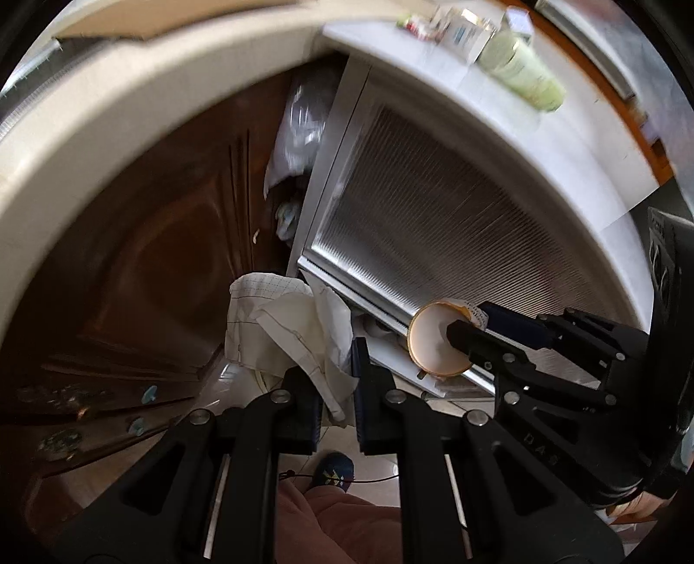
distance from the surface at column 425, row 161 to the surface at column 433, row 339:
14.7 cm
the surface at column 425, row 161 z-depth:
20.8 cm
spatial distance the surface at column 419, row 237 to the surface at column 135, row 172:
27.8 cm
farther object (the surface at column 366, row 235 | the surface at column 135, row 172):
the surface at column 366, row 235
